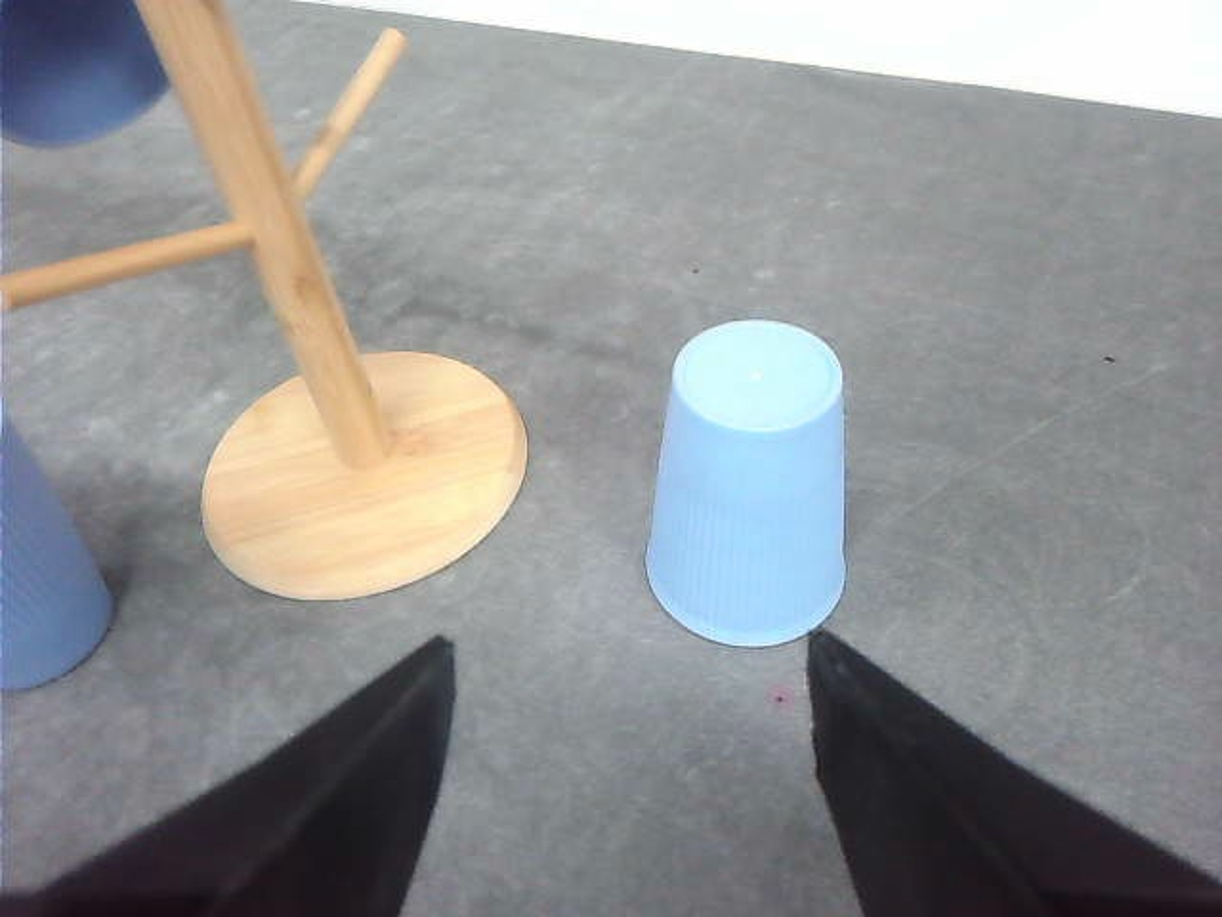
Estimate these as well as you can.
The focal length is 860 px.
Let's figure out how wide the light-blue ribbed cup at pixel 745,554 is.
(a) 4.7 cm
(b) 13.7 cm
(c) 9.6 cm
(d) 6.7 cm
d
